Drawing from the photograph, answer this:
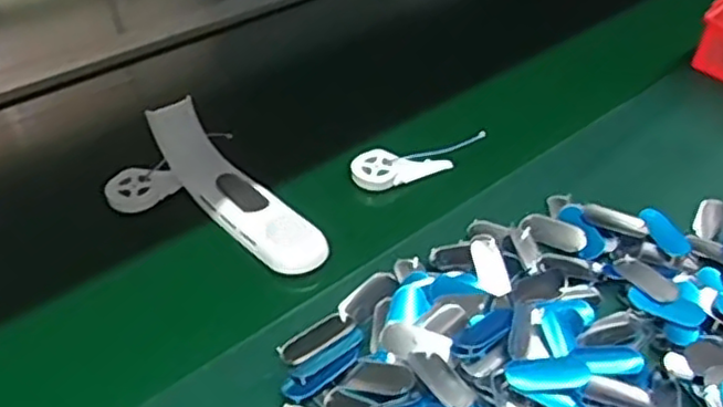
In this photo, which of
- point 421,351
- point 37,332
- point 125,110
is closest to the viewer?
point 421,351

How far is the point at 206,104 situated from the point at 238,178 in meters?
1.665

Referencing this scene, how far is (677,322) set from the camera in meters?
0.519

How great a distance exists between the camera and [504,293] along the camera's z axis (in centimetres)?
55.1

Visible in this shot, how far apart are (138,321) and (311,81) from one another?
62.48 inches

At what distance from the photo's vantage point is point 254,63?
2249 mm

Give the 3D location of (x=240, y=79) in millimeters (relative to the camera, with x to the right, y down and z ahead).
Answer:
(-354, -371, 2264)

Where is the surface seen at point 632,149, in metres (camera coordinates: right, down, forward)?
(0.277, -0.055, 0.719)

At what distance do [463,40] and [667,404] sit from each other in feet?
5.403

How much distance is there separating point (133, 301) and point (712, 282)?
0.551 meters

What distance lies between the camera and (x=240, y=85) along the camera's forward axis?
227.4cm

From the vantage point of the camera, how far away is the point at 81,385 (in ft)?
2.430

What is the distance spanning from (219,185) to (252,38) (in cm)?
163.2

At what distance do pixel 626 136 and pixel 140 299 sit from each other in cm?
52.1

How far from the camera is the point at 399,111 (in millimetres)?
2213

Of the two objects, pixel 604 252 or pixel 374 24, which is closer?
pixel 604 252

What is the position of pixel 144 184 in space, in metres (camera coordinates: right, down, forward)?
(-0.183, -0.016, 0.653)

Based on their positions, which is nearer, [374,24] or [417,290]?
[417,290]

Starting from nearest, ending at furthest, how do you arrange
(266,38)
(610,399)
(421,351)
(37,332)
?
1. (610,399)
2. (421,351)
3. (37,332)
4. (266,38)

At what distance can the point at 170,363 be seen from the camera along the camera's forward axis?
76.9cm

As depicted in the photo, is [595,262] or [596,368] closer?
[596,368]

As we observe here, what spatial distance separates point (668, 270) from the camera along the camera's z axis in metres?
0.567

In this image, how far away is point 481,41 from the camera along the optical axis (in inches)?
79.46
